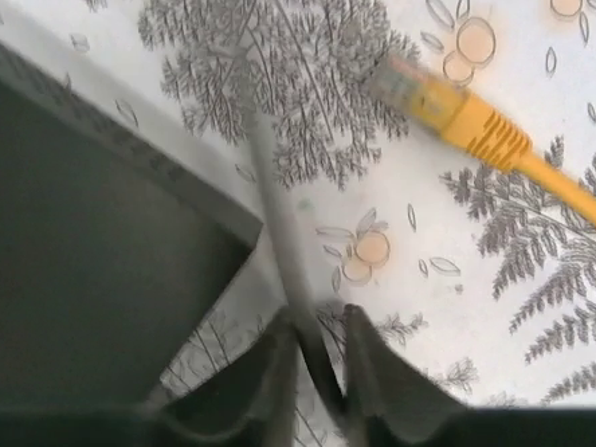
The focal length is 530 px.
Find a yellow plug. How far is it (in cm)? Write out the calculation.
Location: (462, 117)
Edge pixels: (374, 72), (525, 152)
Span in the image = sqrt((525 - 374)^2 + (152 - 72)^2) = 171 px
Physical span: about 4.3 cm
Distance = focal length * physical span / span in the image = 530 * 4.3 / 171 = 13.3 cm
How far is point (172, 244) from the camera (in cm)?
11.9
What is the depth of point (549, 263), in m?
0.153
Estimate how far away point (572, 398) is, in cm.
16.9
